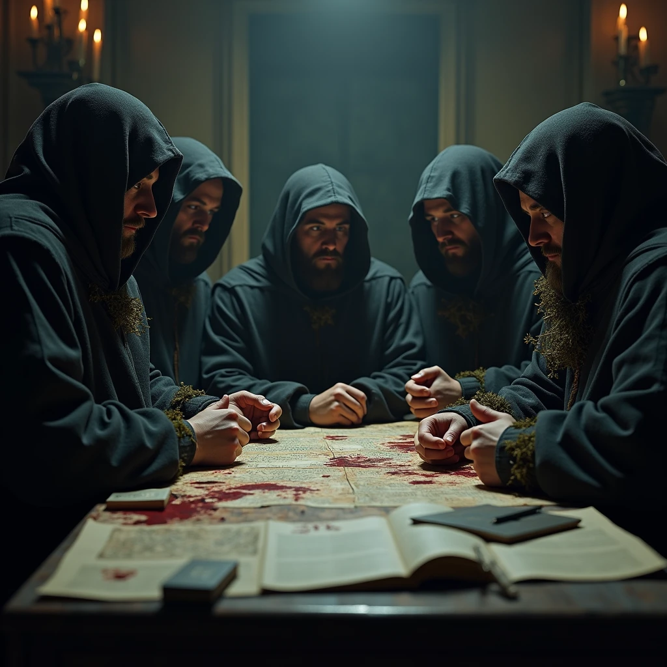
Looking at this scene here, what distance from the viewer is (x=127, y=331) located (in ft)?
8.34

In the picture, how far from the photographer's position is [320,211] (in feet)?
14.0

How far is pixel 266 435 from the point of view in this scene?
306 centimetres

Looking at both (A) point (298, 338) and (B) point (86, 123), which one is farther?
(A) point (298, 338)

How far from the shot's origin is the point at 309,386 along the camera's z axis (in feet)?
13.6

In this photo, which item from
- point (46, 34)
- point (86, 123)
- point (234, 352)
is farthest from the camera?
point (46, 34)

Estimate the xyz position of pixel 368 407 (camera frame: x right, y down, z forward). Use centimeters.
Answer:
(18, 37, 370)

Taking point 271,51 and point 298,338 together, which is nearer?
point 298,338

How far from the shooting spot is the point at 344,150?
612 centimetres

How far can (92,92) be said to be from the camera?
7.82ft

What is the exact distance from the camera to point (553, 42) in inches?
231

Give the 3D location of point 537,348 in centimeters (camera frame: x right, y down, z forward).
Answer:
(78, 6, 283)

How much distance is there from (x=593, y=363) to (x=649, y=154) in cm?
69

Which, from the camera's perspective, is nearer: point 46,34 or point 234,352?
point 234,352

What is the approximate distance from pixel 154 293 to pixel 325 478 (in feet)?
6.59

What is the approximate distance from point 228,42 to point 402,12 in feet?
4.63

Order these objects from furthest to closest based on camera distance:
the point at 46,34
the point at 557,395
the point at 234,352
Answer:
the point at 46,34 → the point at 234,352 → the point at 557,395

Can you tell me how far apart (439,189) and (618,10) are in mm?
2724

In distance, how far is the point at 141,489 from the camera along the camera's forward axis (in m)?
2.11

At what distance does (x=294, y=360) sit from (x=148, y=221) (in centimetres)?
150

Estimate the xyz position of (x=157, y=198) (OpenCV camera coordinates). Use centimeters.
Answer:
(-71, -55, 298)

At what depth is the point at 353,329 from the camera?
4203 mm

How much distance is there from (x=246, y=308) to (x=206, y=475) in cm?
187
